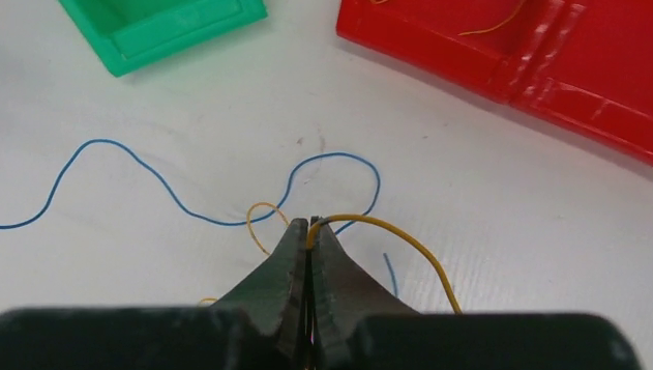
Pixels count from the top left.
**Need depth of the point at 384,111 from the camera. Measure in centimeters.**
31.5 centimeters

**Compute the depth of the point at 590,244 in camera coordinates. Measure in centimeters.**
28.5 centimeters

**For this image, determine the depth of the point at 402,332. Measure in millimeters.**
33 millimeters

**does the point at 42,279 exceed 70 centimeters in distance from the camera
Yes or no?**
no

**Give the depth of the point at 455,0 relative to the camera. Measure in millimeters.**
318 millimeters

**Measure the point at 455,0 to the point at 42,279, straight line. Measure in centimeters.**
36.2 centimeters

